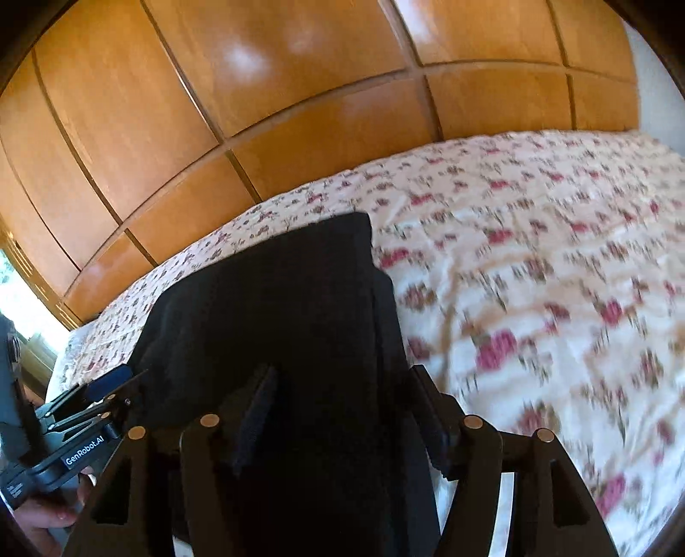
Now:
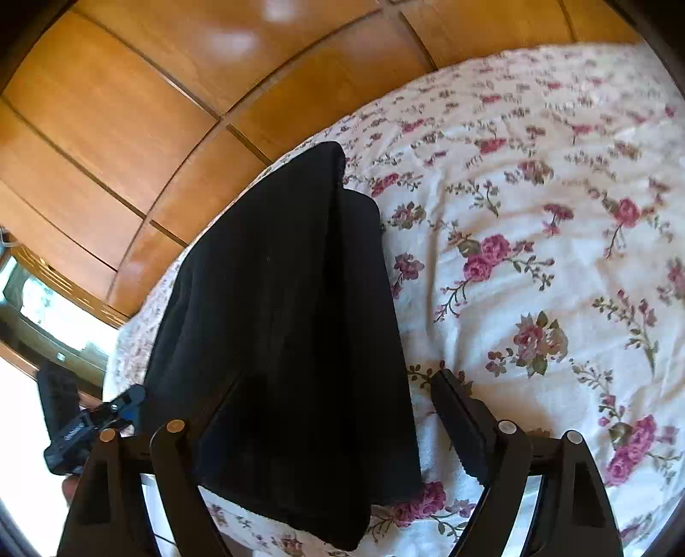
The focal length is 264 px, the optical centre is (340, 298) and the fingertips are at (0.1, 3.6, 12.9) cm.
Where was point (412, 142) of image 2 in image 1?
[421, 217]
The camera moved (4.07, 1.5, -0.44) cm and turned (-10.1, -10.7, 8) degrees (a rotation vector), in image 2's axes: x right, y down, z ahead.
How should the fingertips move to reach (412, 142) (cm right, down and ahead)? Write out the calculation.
Match in image 1: (421, 217)
Lens distortion: too large to triangulate
Depth by eye ≈ 21.7 cm
Right of the camera ≈ 7.0 cm
Down from the camera ≈ -15.2 cm
From the fingertips = (right, down, depth) − fingertips = (7.0, -15.2, 21.7) − (0.1, 3.6, 12.9) = (6.9, -18.8, 8.8) cm
Would the fingertips close on that exact spot? no
